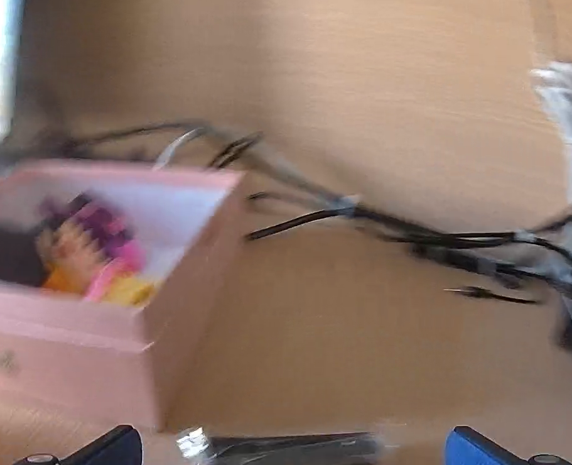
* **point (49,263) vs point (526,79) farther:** point (526,79)
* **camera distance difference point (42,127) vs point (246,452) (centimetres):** 33.2
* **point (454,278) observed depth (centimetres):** 36.2
